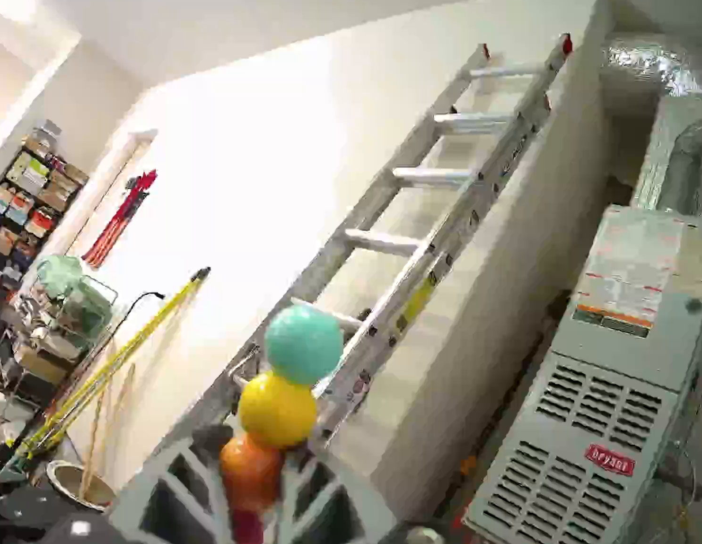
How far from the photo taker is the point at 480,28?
2228 millimetres

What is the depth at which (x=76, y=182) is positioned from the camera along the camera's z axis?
186.33 inches

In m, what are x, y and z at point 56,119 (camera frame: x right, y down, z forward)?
(-3.188, -1.767, 4.583)

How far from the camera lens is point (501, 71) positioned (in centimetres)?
189.6

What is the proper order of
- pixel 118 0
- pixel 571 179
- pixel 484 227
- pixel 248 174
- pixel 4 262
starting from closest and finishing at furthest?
pixel 484 227
pixel 571 179
pixel 248 174
pixel 118 0
pixel 4 262

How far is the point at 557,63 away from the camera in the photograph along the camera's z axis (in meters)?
1.767

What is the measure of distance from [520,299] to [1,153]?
5146 millimetres

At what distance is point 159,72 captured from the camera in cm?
461.1

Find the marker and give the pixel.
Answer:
[278,412]

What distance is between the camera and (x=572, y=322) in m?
1.323

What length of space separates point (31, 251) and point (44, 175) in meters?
0.862

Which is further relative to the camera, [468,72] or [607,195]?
[607,195]

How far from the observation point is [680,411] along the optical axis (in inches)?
43.19

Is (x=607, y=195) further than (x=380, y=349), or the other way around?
(x=607, y=195)

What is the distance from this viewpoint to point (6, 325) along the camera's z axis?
11.405 feet

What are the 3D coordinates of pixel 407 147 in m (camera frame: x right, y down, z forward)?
(0.212, -0.457, 1.764)

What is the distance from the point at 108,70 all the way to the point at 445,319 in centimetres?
521.6

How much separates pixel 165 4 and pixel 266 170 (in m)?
2.093
